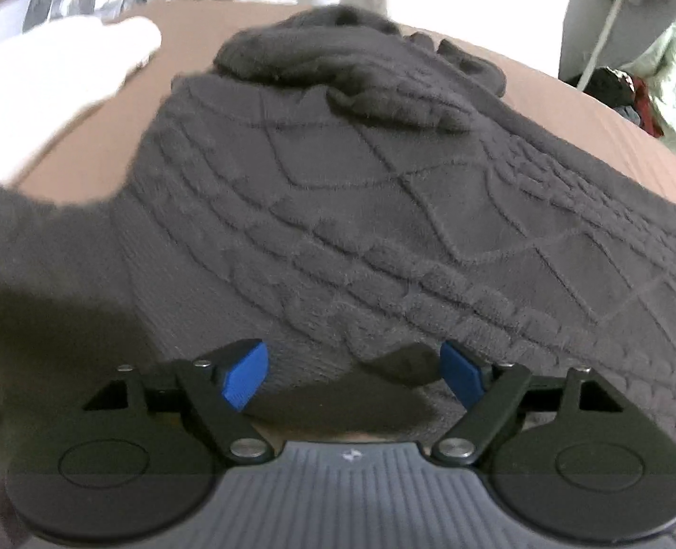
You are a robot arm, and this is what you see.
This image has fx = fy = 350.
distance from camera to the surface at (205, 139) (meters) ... 0.213
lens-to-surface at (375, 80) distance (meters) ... 0.229
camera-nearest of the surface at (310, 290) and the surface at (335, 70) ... surface at (310, 290)
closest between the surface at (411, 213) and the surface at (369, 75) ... surface at (411, 213)
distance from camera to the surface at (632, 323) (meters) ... 0.179
